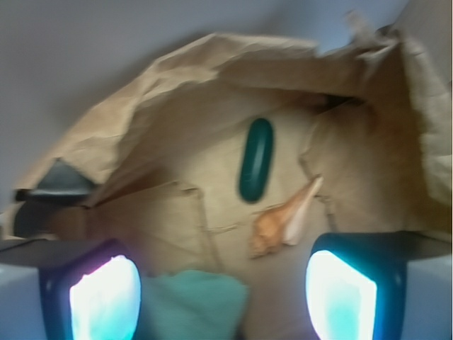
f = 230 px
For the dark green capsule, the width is 24 mm.
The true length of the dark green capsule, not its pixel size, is 74 mm.
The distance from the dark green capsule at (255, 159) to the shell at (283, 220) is 54 mm.
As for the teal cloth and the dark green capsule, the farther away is the dark green capsule.
